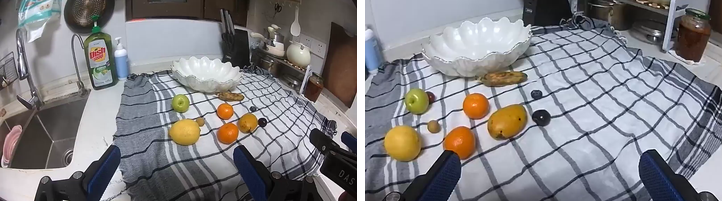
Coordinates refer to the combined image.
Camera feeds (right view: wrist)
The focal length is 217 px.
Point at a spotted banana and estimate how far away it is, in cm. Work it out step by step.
Pixel: (504, 78)
Edge pixels: (480, 80), (527, 76)
Apparent size = sqrt((527 - 480)^2 + (80 - 76)^2) = 47 px
Actual size: about 9.5 cm
Distance = focal length * actual size / apparent size = 217 * 9.5 / 47 = 43.9 cm
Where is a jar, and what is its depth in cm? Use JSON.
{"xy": [692, 39], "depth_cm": 50.2}
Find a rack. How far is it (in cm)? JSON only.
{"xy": [641, 2], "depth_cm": 57.5}
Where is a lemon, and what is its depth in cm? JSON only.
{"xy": [403, 143], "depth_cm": 24.9}
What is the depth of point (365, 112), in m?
0.349
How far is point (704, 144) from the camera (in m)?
0.278
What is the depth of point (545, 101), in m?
0.395
